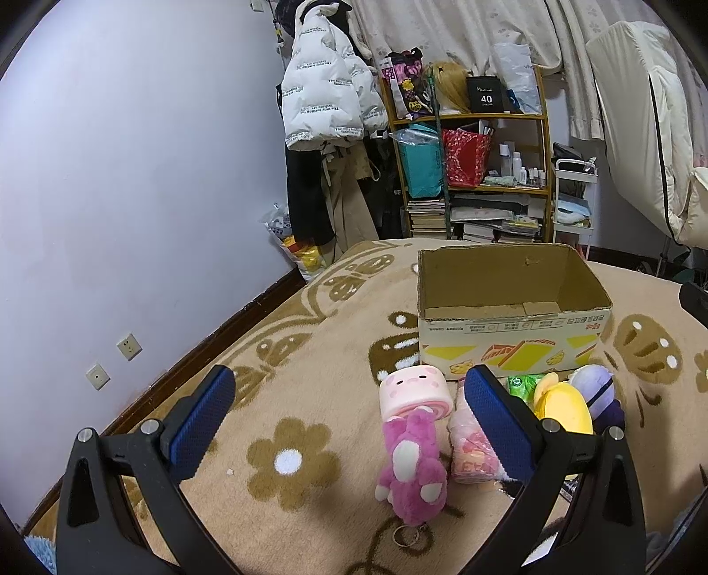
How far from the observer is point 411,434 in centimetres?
21.9

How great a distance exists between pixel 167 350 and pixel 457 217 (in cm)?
139.9

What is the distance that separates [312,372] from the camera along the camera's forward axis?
0.37 meters

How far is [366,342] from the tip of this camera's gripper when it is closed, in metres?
0.27

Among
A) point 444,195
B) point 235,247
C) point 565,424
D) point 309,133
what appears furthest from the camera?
point 235,247

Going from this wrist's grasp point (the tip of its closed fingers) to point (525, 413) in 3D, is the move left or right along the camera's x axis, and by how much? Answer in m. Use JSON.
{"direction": "right", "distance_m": 0.055}

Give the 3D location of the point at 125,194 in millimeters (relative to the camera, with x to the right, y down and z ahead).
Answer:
(-832, -350, 710)

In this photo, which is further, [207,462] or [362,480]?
[207,462]

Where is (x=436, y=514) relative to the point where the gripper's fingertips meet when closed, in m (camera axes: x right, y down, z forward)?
(0.072, 0.155, 0.031)

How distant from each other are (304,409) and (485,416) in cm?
28.2

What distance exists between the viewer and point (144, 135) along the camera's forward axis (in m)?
0.70

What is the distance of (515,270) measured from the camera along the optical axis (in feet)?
1.13

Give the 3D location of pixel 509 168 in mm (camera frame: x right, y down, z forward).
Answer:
(693, -526, 961)

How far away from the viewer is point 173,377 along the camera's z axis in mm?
951

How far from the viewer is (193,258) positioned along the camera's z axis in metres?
1.00

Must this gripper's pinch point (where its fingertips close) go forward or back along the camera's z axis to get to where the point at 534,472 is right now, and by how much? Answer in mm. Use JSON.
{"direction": "back", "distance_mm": 85}

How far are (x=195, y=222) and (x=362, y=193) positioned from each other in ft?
2.52

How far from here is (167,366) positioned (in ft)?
3.11

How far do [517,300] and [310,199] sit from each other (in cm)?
95.9

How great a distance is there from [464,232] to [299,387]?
1.08 m

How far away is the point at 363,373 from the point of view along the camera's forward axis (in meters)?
0.35

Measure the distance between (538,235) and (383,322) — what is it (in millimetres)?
1023

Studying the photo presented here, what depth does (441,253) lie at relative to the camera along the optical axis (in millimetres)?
359

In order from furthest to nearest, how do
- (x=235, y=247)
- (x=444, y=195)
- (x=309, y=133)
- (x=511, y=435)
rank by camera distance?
(x=235, y=247)
(x=444, y=195)
(x=309, y=133)
(x=511, y=435)

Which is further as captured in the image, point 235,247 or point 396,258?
point 235,247

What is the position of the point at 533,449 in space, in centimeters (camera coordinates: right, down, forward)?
(5.0, 4.4, 5.2)

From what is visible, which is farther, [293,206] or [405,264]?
[293,206]
